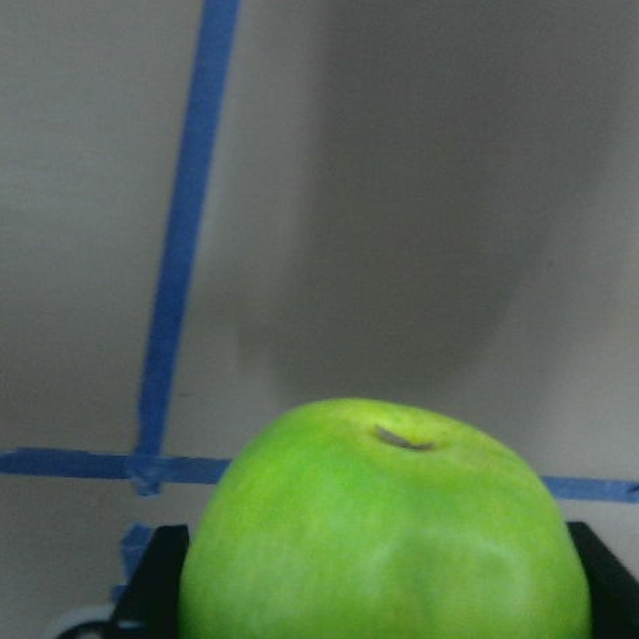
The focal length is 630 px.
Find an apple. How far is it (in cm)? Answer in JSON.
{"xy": [374, 519], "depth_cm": 13.7}
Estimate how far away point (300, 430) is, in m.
0.16
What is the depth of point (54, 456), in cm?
20.7
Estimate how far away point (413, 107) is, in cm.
20.1
